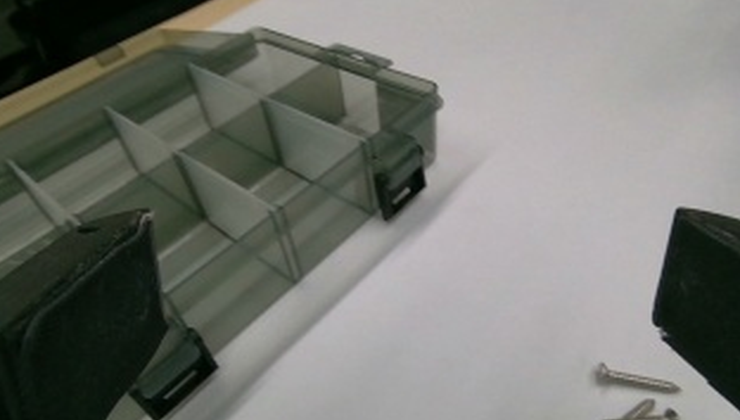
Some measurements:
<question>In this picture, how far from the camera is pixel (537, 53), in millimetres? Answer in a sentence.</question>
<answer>Pixel (537, 53) has a depth from the camera of 325 millimetres.</answer>
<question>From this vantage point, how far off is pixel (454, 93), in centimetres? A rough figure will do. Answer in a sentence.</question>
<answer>From the viewpoint of this photo, pixel (454, 93) is 30 centimetres away.</answer>
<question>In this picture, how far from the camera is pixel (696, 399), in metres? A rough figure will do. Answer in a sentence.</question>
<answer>Pixel (696, 399) has a depth from the camera of 0.16 metres.</answer>
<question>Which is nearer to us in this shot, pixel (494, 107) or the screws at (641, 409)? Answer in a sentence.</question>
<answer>Pixel (494, 107) and the screws at (641, 409) differ in depth, and the closer of them is the screws at (641, 409).</answer>
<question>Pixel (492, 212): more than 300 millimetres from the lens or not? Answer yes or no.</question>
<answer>no</answer>
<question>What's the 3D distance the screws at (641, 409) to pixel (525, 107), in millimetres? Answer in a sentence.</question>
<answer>Between the screws at (641, 409) and pixel (525, 107), the distance is 173 millimetres.</answer>
